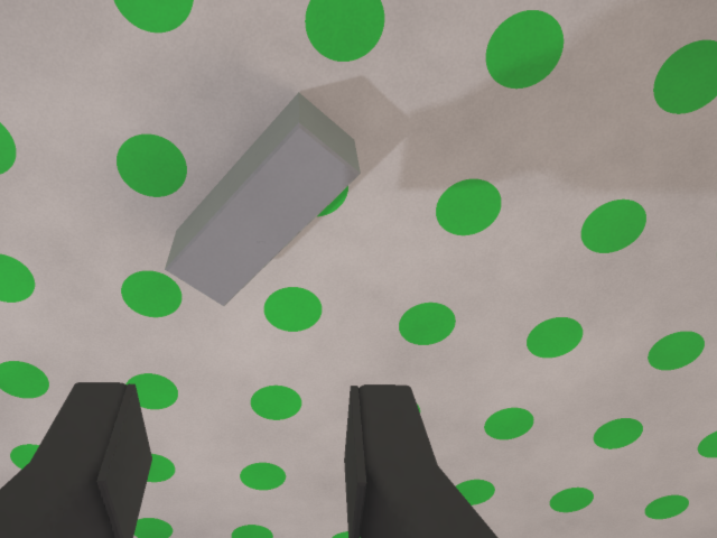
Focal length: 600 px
Estimate depth: the block at 263,201.
=> 15.3 centimeters
Compare the spot at 490,25 with the spot at 571,341: which one is closer to the camera?
=> the spot at 490,25
Depth to the spot at 650,222, please.
=> 19.4 centimeters
Give me the depth of the spot at 527,517.
=> 28.9 centimeters
what depth is the spot at 502,183 at
=> 18.1 centimeters
How far away does the spot at 195,266 sit from the point where this was shot?
=> 16.3 centimeters
What is the depth value of the spot at 270,151?
=> 14.7 centimeters
